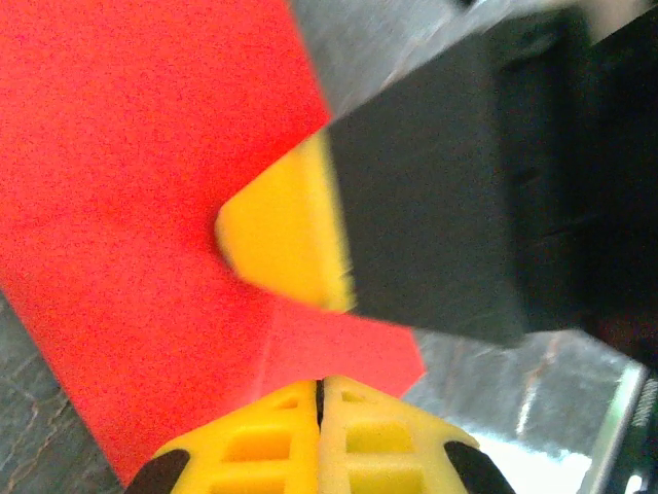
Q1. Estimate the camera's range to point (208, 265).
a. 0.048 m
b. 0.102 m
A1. b

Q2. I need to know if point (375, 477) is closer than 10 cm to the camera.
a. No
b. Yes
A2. b

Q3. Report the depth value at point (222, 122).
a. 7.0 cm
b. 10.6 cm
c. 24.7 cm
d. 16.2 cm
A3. b

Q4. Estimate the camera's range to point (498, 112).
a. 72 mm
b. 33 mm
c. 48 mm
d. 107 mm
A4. a

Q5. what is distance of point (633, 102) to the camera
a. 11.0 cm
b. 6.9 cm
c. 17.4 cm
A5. b

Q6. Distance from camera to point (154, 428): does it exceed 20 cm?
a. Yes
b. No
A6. b

